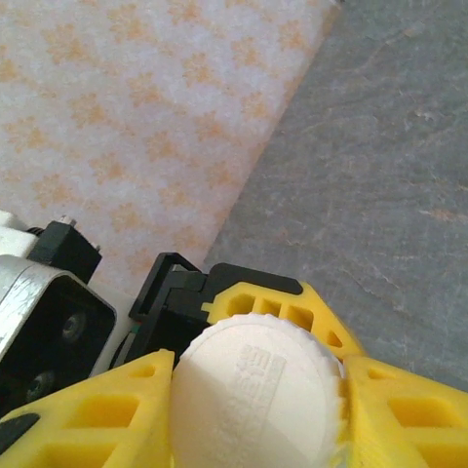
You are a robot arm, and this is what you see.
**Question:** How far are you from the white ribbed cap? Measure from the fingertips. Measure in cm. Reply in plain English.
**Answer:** 1.4 centimeters in a straight line.

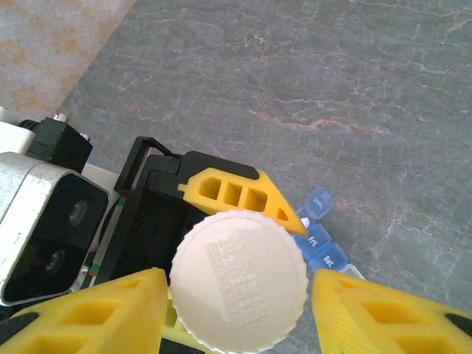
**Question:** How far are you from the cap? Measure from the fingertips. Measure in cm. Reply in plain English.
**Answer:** 1.2 centimeters in a straight line.

